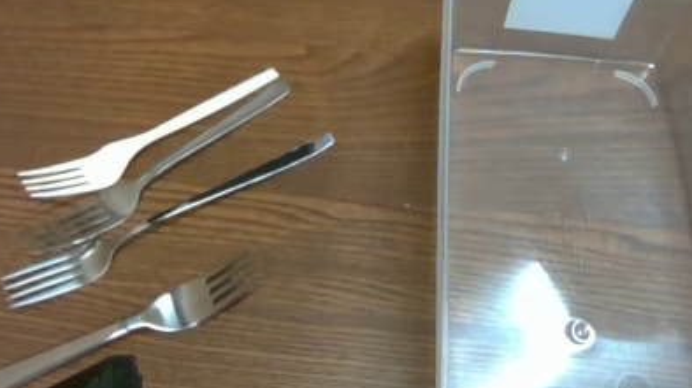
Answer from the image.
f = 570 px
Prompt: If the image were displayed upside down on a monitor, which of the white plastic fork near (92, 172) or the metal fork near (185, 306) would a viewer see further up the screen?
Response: the metal fork

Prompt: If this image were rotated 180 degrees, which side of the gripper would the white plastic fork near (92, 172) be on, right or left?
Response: right

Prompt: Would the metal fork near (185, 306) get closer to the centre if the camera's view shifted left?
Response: yes

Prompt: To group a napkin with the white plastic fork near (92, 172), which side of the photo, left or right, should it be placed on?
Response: left

